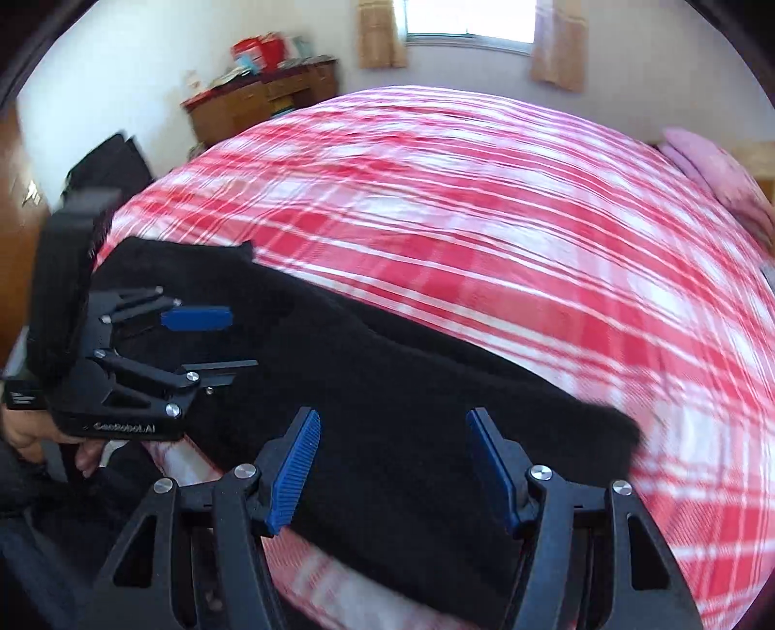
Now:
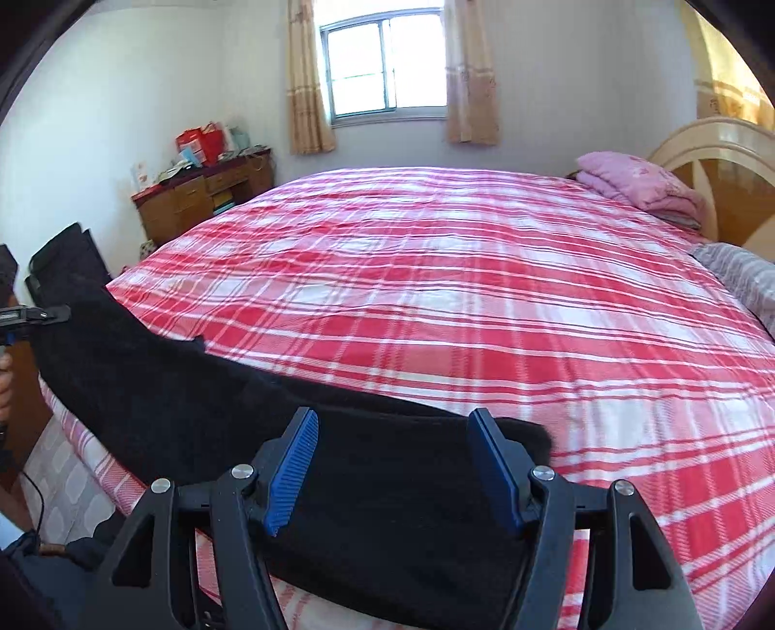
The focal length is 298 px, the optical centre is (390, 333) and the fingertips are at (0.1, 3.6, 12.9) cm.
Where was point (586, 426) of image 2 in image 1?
[668, 430]
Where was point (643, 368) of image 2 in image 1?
[719, 381]
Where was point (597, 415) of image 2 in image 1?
[679, 420]
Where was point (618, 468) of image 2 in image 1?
[684, 484]
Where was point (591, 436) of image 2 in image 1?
[670, 443]
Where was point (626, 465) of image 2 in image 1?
[690, 483]
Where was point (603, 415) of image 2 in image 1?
[684, 422]
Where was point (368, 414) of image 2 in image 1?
[447, 365]
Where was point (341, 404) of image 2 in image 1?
[417, 347]
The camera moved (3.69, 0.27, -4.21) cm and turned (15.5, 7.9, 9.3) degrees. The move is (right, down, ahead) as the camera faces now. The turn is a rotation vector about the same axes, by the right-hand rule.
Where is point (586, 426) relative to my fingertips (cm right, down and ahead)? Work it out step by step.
Match in image 1: (668, 430)
Lens distortion: too large to triangulate
Depth ~ 17.4 cm
Right of the camera ~ 14.2 cm
Down from the camera ~ 6.7 cm
From the fingertips = (right, down, depth) - fingertips = (14.2, 6.7, 17.4) - (0.1, 3.6, 12.9) = (14.1, 3.1, 4.5) cm
Would closing now pinch that exact spot? no
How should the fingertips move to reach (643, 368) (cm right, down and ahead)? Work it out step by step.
Match in image 1: (719, 381)
Lens distortion: too large to triangulate
Depth ~ 20.4 cm
Right of the camera ~ 23.8 cm
Down from the camera ~ 3.2 cm
From the fingertips = (right, down, depth) - fingertips = (23.8, 3.2, 20.4) - (0.1, 3.6, 12.9) = (23.7, -0.4, 7.5) cm
Would closing now pinch that exact spot? no
